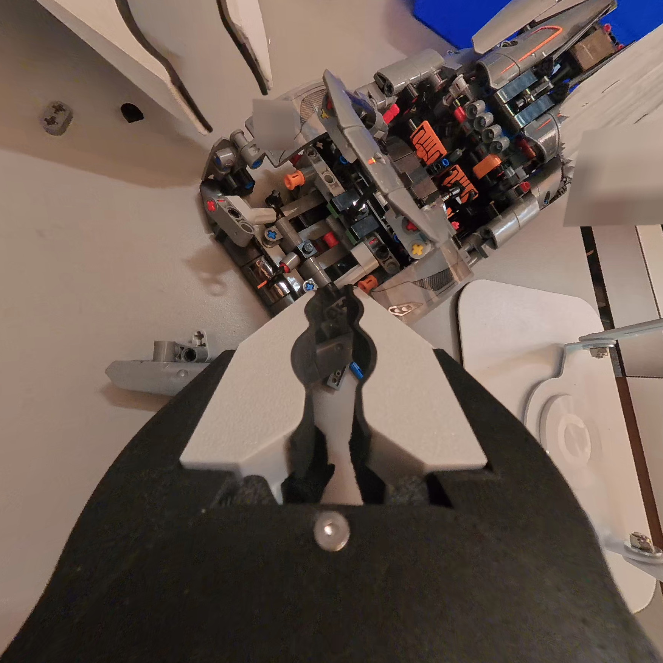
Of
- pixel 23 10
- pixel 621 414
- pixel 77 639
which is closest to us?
pixel 77 639

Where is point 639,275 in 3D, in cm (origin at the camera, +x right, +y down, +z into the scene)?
(33.0, -6.2, 32.3)

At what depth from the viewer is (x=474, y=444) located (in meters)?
0.068

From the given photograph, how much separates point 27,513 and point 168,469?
0.095 metres

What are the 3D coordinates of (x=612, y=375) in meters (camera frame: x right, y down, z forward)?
(0.237, 0.036, 0.258)

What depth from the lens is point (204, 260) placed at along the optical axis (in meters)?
0.151

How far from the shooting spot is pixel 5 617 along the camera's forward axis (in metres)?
0.105

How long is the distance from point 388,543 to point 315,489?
11.0 cm

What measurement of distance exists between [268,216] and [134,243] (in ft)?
0.206

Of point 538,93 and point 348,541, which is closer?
point 348,541

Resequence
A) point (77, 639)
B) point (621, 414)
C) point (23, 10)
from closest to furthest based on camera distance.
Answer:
point (77, 639) < point (23, 10) < point (621, 414)

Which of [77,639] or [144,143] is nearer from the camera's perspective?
[77,639]

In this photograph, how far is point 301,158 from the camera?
150 mm

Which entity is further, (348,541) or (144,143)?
(144,143)

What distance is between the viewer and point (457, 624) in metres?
0.042

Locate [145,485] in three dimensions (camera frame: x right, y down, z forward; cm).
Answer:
(-3.6, 2.9, 6.1)

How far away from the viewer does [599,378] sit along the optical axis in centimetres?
24.9

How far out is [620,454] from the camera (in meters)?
0.241

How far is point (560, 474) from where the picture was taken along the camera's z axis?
0.063m

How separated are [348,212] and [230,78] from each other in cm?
11.8

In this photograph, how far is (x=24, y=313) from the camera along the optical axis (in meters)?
0.120

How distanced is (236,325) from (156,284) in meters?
0.040

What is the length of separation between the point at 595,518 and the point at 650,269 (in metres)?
0.294
